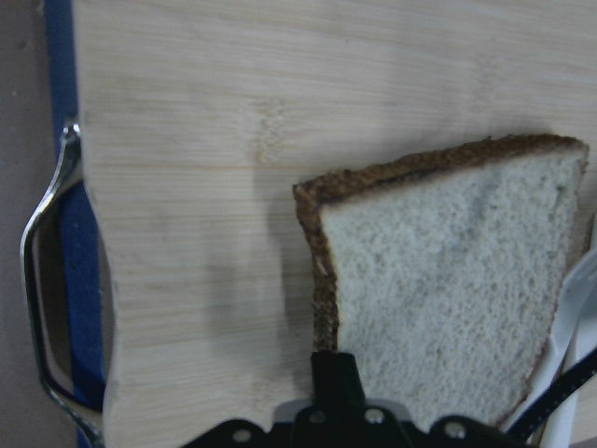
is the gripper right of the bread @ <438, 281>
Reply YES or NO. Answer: NO
